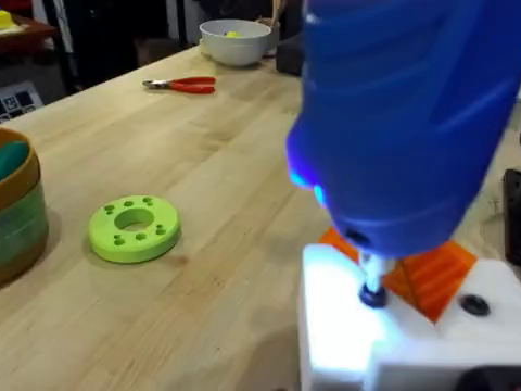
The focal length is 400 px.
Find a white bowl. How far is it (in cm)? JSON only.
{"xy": [238, 52], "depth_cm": 81.0}
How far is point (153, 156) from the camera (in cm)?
54.0
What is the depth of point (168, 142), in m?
0.573
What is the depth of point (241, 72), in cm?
83.5
